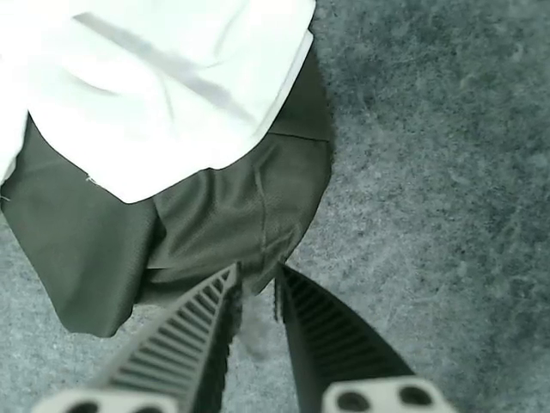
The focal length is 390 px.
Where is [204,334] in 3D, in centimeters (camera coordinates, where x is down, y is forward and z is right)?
(3.1, 9.4, -1.7)

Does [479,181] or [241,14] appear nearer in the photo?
[241,14]

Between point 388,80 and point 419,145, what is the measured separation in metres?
0.04

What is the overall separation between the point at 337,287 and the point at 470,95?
0.12 m

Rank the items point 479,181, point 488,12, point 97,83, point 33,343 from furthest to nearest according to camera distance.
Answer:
point 33,343, point 479,181, point 488,12, point 97,83

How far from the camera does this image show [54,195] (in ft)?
0.66

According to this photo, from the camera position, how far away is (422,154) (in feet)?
0.67

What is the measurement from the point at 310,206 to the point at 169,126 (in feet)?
0.25

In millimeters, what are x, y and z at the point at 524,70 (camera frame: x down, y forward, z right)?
(-67, 191, 123)

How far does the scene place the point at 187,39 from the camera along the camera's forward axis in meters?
0.16

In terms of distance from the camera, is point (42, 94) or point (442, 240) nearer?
point (42, 94)

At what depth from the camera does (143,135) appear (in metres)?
0.16

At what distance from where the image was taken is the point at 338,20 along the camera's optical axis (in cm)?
18.5

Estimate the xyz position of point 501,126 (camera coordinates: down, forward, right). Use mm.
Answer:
(-42, 199, 116)

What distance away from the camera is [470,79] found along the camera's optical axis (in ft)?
0.63

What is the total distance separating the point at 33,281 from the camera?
233mm

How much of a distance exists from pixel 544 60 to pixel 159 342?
213 millimetres

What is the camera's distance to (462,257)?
220 millimetres

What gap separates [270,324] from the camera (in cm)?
23.7

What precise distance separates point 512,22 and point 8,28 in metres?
0.22

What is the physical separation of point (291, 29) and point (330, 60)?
0.03 metres

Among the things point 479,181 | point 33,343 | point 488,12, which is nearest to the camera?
point 488,12
